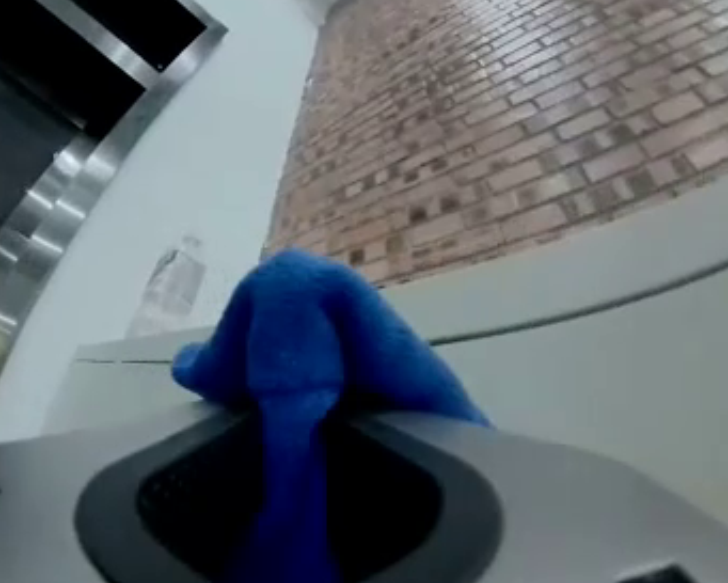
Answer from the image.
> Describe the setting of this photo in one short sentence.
It is an indoor space with smooth white surfaces and an area of brick-patterned tiling.
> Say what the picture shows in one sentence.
A tilted close-up view shows a blue cloth held in a grey and black gripper, with a clear bottle, pale surfaces and a brick pattern behind it.
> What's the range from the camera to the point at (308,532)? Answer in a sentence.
From where the picture was taken, the point at (308,532) is about 0.092 m away.
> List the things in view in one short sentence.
In view are a blue cloth, a grey and black gripper, a clear bottle, white surfaces, brick-patterned tiling and some shiny metal and black panels.
